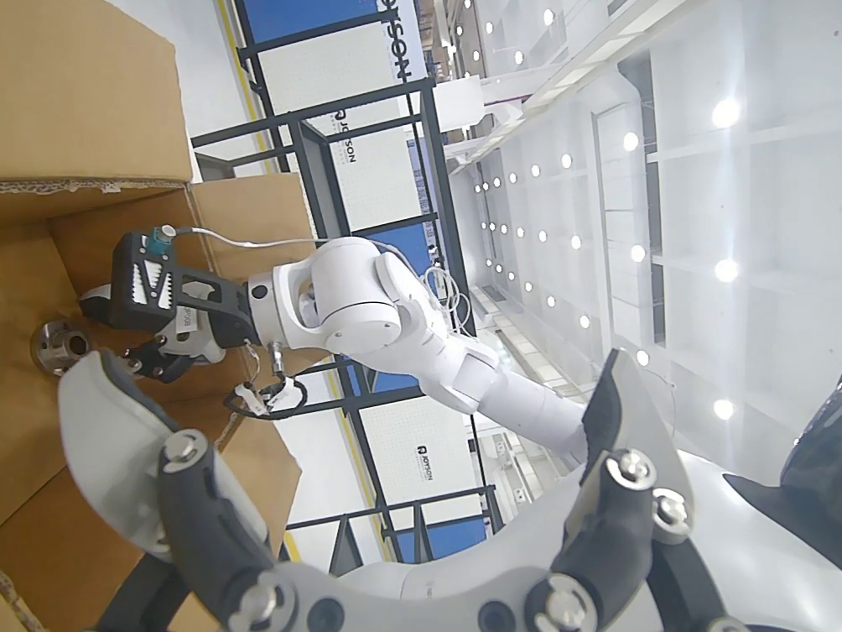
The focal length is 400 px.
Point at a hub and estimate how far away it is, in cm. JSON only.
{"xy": [59, 347], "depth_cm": 35.6}
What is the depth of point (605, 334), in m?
6.455
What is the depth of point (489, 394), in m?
0.498
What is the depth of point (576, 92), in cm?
606.5
